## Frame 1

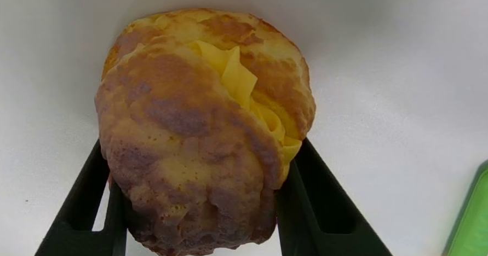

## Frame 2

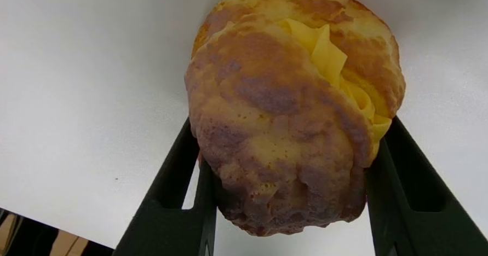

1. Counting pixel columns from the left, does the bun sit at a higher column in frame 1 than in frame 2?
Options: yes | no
no
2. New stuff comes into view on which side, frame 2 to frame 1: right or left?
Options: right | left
right
